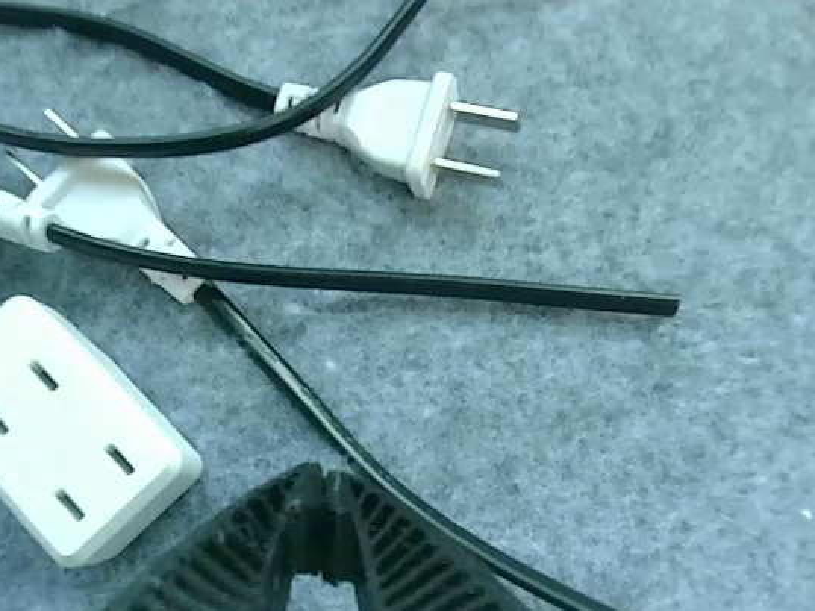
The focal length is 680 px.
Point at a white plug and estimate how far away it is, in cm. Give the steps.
Position in the image: (396, 129)
Edges: (386, 174), (442, 74)
Apparent span = √((442 − 386)² + (174 − 74)²) = 115 px
Physical span ≈ 2.3 cm
Distance from the camera = focal length × physical span ÷ apparent span = 680 × 2.3 ÷ 115 = 13.6 cm
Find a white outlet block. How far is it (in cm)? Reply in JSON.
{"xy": [55, 434], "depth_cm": 12.5}
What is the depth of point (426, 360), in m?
0.140
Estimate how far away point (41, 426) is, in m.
0.125
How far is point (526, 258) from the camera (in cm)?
14.2
